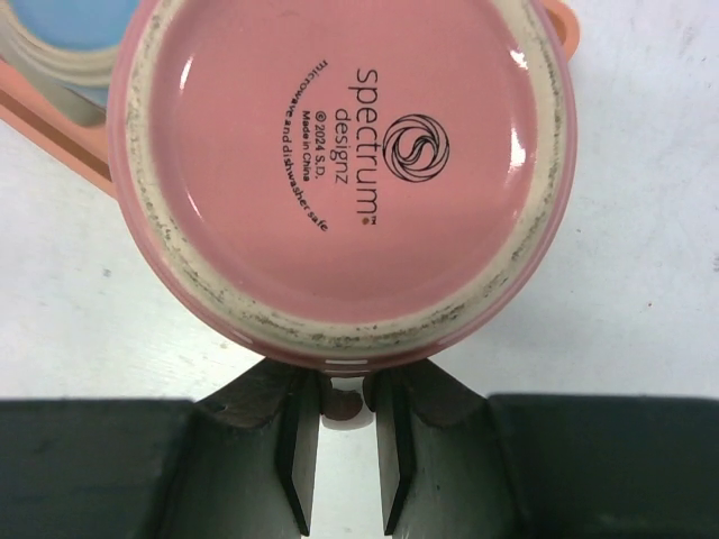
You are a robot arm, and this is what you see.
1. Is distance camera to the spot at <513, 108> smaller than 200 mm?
Yep
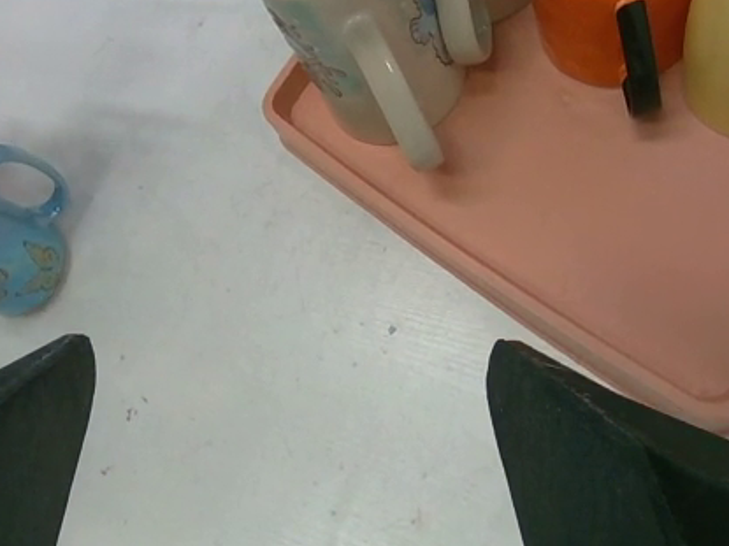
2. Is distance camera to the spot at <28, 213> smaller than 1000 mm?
Yep
